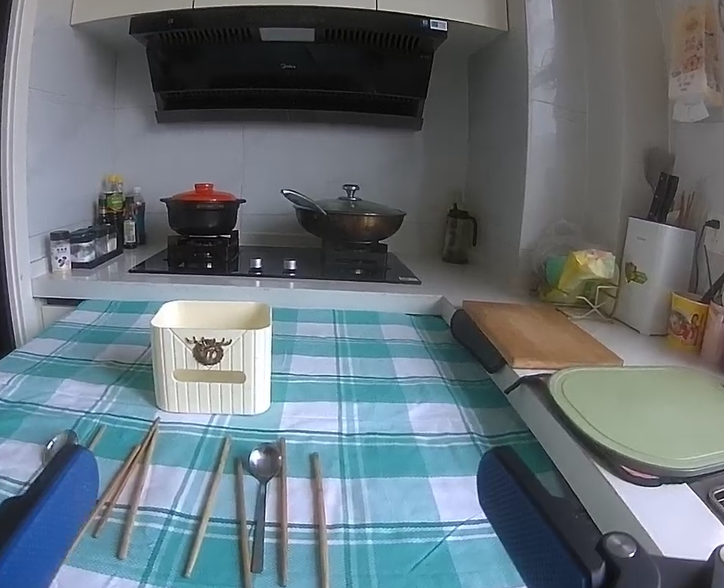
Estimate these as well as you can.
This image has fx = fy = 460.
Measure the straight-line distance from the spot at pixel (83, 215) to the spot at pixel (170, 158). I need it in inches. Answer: That's roughly 15.0 in.
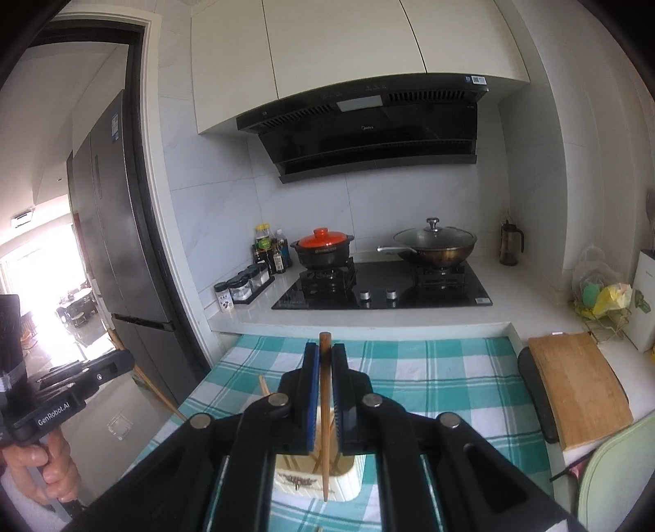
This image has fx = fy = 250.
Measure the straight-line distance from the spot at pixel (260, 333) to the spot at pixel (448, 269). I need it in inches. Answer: That's roughly 27.3 in.
